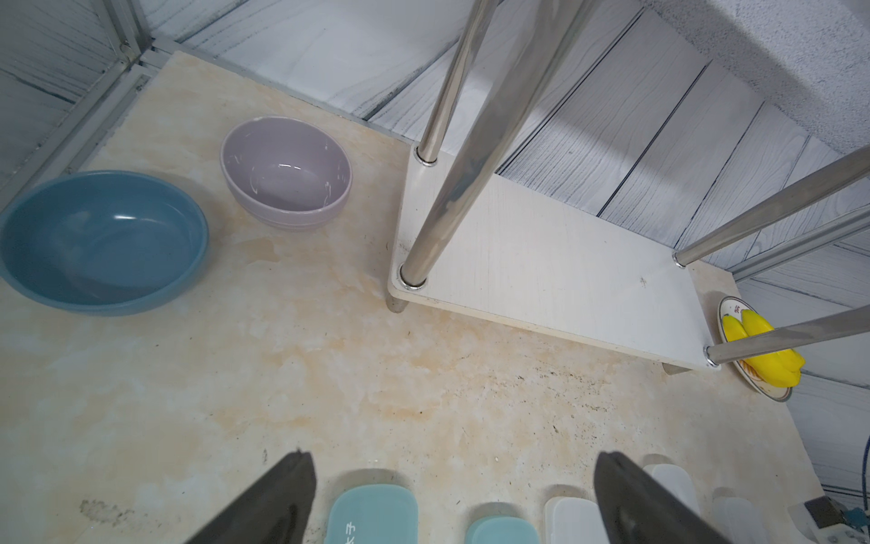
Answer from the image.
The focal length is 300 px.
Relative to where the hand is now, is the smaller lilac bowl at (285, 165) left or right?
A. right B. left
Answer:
B.
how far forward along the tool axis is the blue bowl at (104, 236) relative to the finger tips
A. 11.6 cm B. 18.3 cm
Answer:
B.
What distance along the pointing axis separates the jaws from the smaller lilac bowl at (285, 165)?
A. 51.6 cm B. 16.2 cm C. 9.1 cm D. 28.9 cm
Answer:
D.
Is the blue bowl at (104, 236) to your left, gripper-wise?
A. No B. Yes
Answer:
B.
